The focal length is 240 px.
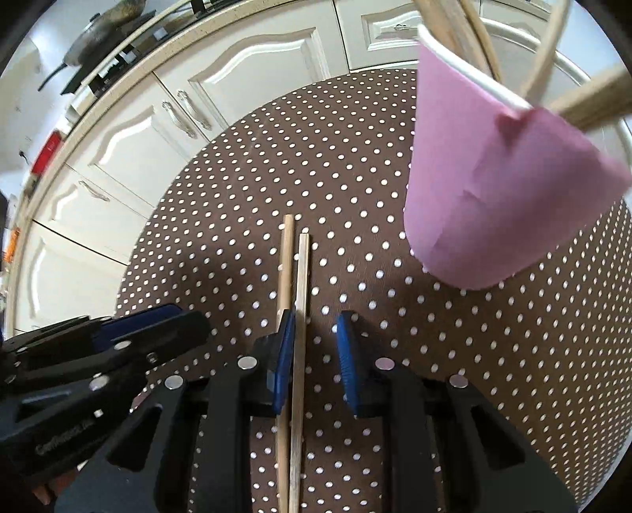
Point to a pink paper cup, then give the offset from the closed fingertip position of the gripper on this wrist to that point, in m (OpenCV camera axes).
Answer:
(486, 173), offset (0.039, -0.056, -0.085)

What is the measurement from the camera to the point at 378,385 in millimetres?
72

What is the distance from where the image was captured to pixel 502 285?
106 millimetres

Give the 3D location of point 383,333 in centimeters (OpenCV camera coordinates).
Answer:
(3.4, 3.9, 11.7)

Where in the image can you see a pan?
[103, 31]

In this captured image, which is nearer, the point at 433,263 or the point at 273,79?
the point at 433,263

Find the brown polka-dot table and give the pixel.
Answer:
(474, 355)

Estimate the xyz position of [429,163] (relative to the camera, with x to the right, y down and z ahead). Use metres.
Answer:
(0.037, -0.031, 0.069)

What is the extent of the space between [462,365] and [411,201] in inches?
3.46

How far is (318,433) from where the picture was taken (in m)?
0.11

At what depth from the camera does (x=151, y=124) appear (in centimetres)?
42.8

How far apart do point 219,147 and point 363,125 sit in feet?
0.43

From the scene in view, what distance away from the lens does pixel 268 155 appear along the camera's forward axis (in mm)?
176

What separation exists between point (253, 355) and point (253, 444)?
78 millimetres

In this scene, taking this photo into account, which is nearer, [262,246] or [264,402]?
[264,402]

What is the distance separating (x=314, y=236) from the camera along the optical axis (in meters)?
0.14

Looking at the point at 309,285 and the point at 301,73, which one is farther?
the point at 301,73

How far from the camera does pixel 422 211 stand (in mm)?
92

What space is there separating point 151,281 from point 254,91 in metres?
0.50

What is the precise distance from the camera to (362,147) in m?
0.16
